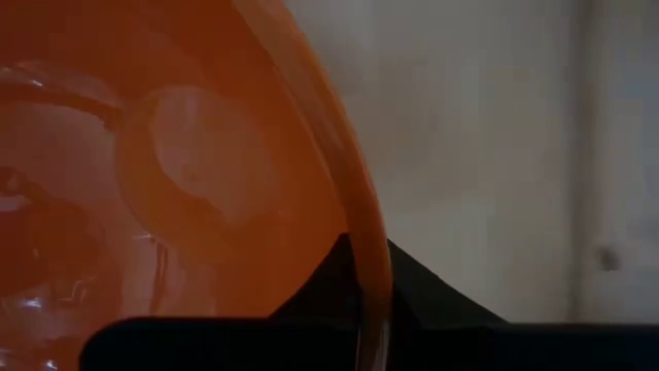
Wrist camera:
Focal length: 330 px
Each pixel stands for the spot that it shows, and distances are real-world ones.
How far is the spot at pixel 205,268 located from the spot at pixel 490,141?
~15.7 centimetres
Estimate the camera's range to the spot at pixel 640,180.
~16.5 centimetres
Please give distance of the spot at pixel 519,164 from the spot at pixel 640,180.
~5.9 centimetres
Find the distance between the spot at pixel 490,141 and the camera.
~16.8 centimetres
